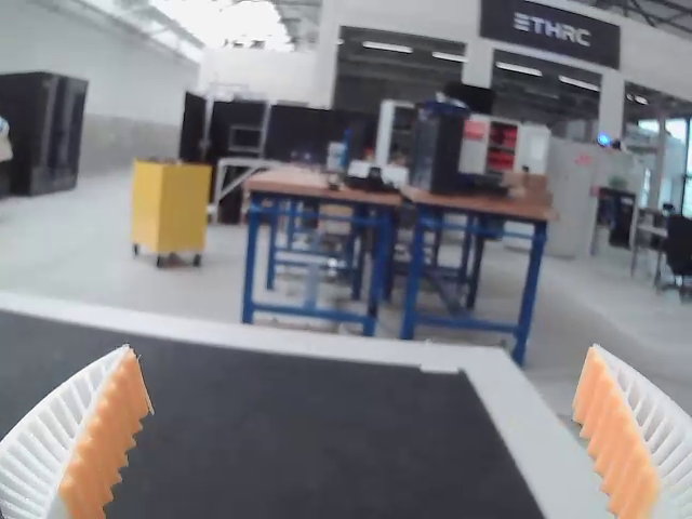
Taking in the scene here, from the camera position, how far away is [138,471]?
0.545m

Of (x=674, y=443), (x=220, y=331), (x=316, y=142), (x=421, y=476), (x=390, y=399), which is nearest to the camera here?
(x=674, y=443)

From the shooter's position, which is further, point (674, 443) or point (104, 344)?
point (104, 344)

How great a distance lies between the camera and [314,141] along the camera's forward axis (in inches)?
260.99

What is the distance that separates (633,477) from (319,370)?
2.777 ft

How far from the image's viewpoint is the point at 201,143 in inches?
263.58

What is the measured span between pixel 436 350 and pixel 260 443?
51.2 centimetres

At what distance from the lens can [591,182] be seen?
7.798 meters

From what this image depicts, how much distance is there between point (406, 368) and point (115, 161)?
7.465 metres

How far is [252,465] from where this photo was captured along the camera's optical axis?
0.604 m

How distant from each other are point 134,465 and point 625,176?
8.580m

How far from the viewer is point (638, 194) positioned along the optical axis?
793.8 cm

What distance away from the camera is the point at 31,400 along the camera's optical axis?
25.28 inches

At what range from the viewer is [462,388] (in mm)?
915

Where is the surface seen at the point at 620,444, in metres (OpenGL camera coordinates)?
(0.053, -0.034, -0.102)

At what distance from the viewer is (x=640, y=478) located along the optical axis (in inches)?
3.56

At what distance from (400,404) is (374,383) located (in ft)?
0.284

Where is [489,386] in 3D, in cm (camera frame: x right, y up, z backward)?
(21.8, -18.5, -93.0)

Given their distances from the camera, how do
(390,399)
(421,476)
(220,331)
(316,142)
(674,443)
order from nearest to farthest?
1. (674,443)
2. (421,476)
3. (390,399)
4. (220,331)
5. (316,142)

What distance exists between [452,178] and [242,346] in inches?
88.87

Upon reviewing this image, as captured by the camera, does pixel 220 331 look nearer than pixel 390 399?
No

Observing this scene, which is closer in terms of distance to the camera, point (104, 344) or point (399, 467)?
point (399, 467)

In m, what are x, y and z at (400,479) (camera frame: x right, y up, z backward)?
(0.051, -0.226, -0.615)
